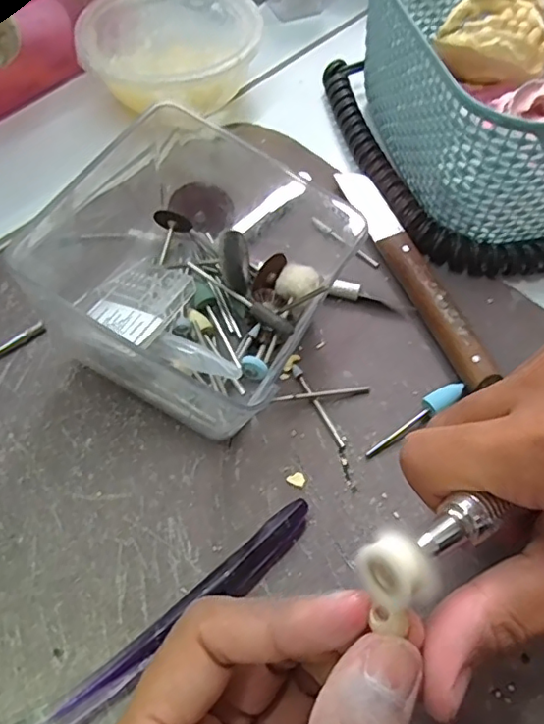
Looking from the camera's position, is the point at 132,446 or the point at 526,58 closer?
the point at 132,446

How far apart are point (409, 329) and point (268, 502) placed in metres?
0.104

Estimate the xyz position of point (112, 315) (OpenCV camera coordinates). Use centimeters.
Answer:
(-6.3, -1.8, 22.4)

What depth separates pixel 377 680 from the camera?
0.128 metres

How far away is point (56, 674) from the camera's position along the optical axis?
0.187 m

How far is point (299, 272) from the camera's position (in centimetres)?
24.2

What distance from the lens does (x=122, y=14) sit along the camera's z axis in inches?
12.75

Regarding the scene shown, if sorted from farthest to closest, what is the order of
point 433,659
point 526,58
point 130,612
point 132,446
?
1. point 526,58
2. point 132,446
3. point 130,612
4. point 433,659

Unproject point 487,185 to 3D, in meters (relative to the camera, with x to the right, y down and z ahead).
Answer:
(0.094, -0.076, 0.243)

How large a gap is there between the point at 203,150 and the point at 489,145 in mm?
116

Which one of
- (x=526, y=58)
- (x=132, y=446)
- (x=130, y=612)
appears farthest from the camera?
(x=526, y=58)

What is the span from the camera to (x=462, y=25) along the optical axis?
294 mm

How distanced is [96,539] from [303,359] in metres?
0.111

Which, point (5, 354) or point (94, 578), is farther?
point (5, 354)

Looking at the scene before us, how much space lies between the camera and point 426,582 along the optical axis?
13.1 cm

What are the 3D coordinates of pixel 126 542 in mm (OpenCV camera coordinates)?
(-53, 66, 209)

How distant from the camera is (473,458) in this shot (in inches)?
5.95

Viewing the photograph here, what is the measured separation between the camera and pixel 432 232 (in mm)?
277

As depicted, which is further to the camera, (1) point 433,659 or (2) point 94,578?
(2) point 94,578

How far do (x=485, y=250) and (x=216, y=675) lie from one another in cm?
21.9

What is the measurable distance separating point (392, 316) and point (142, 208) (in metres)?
0.153

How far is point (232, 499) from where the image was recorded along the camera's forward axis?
21.8cm

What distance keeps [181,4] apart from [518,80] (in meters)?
0.197
